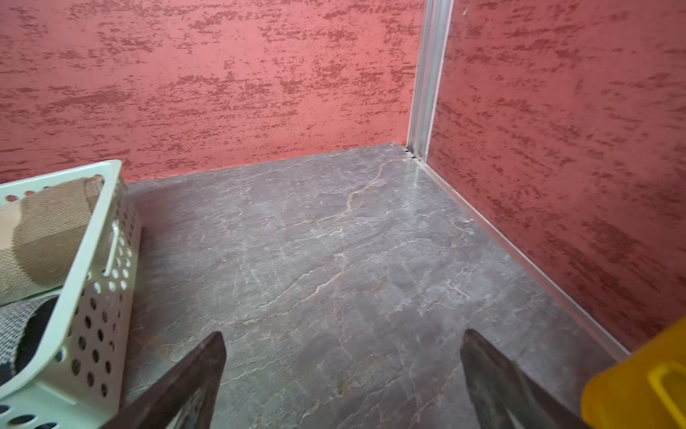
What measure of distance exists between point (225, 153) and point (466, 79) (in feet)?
1.375

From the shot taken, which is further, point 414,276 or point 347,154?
point 347,154

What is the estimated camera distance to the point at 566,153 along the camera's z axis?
0.249 meters

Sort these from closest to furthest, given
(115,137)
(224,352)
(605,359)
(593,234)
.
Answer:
(224,352)
(605,359)
(593,234)
(115,137)

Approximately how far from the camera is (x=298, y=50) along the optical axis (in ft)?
1.261

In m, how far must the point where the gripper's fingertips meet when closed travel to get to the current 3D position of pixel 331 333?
0.122

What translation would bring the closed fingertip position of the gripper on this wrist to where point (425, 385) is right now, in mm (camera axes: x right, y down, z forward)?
(62, 67, 79)

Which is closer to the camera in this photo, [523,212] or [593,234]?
[593,234]

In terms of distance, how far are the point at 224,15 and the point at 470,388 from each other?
0.459 meters

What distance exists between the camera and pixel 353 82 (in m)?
0.430

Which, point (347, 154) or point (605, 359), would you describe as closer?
point (605, 359)

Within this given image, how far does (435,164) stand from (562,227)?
9.72 inches

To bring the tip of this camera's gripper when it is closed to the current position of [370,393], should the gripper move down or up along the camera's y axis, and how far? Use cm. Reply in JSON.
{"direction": "down", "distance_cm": 7.1}

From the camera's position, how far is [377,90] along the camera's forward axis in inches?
17.59

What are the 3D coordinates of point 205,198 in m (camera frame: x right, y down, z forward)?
(-0.212, -0.020, 0.384)

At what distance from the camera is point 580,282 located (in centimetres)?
25.8

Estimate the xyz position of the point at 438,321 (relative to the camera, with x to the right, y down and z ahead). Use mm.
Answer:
(87, 89, 209)

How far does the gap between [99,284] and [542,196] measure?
43.7 cm

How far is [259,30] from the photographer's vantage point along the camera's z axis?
35.9 cm

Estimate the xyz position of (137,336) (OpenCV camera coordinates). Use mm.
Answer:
(-180, 104, 214)

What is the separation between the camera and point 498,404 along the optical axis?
7.8cm

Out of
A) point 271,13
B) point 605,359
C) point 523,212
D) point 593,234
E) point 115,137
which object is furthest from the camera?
point 115,137

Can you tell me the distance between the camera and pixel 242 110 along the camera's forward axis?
0.412 meters

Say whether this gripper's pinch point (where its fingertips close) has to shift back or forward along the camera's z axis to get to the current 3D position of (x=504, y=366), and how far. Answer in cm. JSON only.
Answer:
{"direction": "back", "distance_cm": 2.1}

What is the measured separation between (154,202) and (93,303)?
25.3cm

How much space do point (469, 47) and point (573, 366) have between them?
0.369 metres

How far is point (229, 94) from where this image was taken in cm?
39.5
